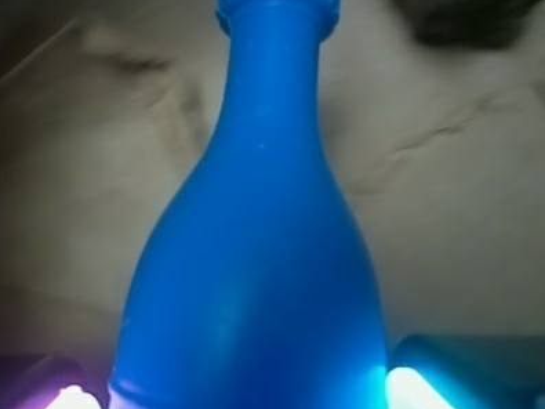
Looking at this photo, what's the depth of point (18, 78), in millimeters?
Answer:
98
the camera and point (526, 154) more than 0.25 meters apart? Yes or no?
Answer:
no
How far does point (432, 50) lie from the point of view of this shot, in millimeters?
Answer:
105
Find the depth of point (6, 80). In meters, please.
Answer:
0.10
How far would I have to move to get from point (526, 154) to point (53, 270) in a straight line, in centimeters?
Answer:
11
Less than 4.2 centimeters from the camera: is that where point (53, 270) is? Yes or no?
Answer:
no
